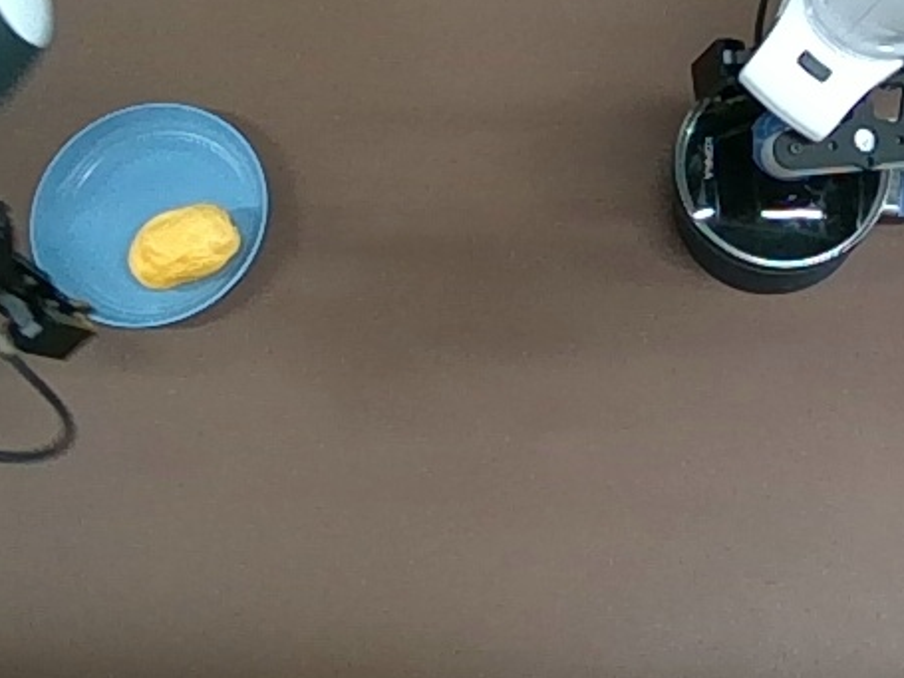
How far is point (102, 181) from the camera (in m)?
1.118
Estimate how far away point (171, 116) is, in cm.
112.8
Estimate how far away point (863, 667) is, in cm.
99.5
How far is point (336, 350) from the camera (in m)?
1.073
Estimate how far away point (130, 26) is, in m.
1.175
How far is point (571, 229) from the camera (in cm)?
110.8
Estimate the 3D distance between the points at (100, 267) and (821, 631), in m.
0.662
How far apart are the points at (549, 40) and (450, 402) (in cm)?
33.8
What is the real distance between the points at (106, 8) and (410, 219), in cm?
35.1
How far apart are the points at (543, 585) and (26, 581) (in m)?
0.405
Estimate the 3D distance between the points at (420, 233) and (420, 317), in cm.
7.3
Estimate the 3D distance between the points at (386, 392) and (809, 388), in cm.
34.8
